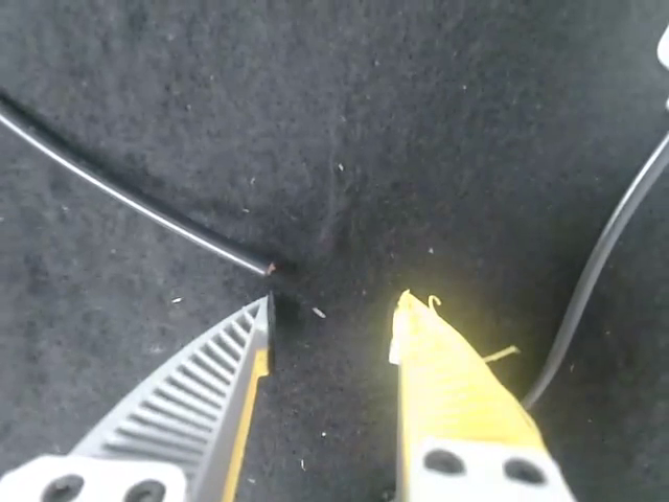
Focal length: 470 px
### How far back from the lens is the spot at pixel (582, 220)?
122 millimeters.

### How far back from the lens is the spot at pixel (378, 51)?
109 millimeters.

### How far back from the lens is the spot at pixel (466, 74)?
112 millimeters.

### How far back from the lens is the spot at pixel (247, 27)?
106 millimeters.

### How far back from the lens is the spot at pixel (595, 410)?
136 millimeters.

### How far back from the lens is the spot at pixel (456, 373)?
90 millimeters.

